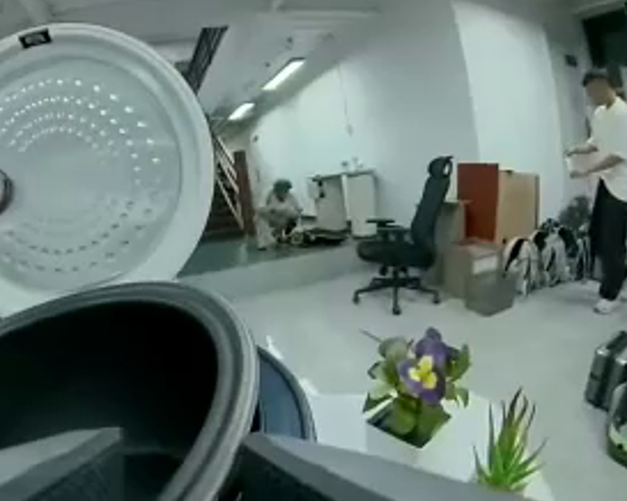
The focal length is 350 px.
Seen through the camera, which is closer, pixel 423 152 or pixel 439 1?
pixel 439 1

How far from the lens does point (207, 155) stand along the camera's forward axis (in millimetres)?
273

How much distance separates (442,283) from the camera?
2.978 metres

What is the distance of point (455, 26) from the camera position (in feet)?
9.110

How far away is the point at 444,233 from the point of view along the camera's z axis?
9.959 feet

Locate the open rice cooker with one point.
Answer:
[279,380]

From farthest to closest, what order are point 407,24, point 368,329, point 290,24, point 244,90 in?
point 244,90 > point 290,24 > point 407,24 > point 368,329

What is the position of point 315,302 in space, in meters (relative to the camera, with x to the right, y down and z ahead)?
(0.029, 0.434, 3.003)

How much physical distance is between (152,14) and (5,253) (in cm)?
327.3

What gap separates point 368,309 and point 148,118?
2653 mm

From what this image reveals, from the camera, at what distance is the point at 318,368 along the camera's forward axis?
1998 mm

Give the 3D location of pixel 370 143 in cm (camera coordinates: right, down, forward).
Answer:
(69.0, -121.2, 410.5)

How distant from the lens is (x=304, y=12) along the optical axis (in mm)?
3099

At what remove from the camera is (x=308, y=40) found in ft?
13.871

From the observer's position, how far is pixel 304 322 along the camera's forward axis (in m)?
2.613

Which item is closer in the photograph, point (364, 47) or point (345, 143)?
point (364, 47)

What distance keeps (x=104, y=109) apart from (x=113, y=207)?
87 mm

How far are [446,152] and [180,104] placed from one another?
132.07 inches
